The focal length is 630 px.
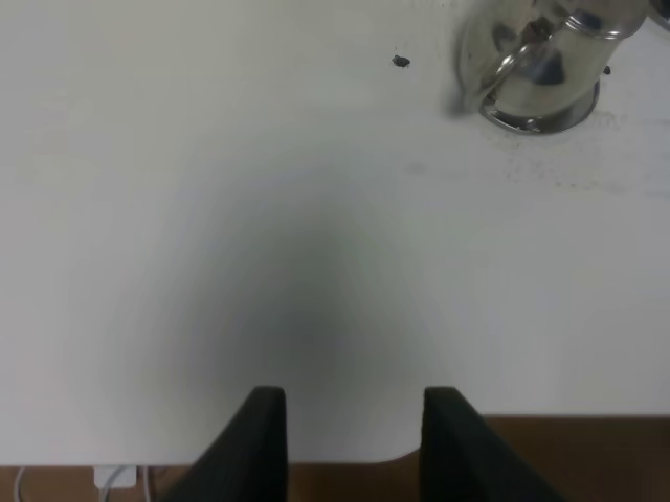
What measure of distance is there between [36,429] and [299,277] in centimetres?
15.0

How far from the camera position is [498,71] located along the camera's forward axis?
14.09 inches

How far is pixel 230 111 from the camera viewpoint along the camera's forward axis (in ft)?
1.26

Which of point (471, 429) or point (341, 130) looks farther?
point (341, 130)

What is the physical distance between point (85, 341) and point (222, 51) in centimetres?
19.3

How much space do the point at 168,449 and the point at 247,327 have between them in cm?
7.1

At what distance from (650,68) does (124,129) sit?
351 mm

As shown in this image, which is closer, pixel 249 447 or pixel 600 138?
pixel 249 447

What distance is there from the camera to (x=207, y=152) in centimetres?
37.2

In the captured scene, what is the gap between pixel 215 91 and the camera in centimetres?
38.6

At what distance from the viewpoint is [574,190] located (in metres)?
0.40

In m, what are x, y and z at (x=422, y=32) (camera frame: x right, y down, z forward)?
(0.055, -0.147, 0.424)

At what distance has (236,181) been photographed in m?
0.37

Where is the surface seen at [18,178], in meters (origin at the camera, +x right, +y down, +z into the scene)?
(-0.174, -0.041, 0.347)

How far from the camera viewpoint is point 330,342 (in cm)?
34.3

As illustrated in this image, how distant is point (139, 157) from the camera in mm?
364

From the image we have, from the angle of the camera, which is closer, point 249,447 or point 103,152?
point 249,447

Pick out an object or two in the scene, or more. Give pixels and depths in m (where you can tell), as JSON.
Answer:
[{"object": "white cable", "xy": [106, 486]}, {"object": "teapot", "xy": [544, 58], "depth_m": 0.348}]
